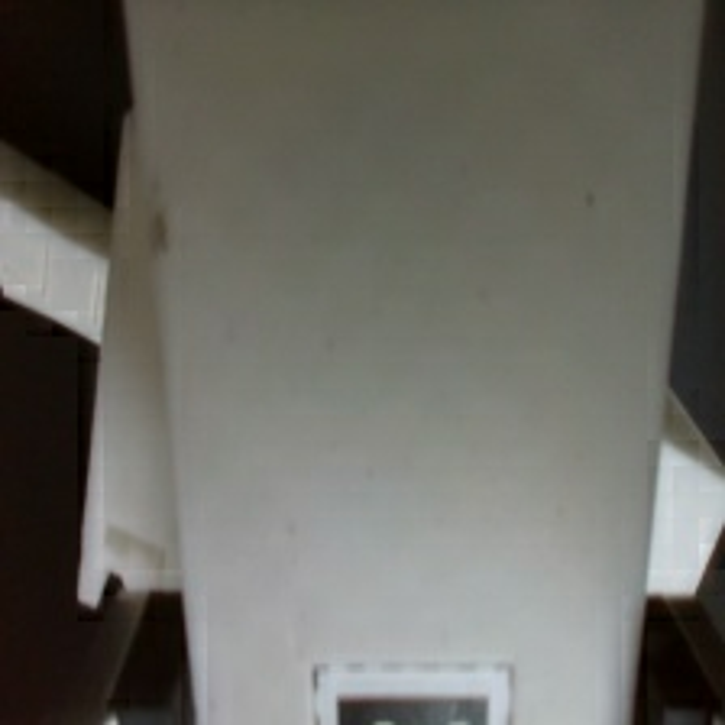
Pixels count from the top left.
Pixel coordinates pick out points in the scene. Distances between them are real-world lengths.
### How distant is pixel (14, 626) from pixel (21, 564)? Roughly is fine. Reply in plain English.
~2 centimeters

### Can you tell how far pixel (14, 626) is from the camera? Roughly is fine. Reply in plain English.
26 centimeters from the camera.

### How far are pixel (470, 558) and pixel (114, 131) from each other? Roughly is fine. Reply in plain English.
About 20 centimeters.

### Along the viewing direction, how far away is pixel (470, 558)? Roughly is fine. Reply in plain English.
Roughly 7 centimeters from the viewpoint.

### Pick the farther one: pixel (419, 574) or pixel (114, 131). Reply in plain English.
Pixel (114, 131), it's more distant.

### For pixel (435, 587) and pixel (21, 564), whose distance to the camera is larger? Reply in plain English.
Pixel (21, 564) is farther.

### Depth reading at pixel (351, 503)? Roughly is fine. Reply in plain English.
It's roughly 7 centimeters from the lens.

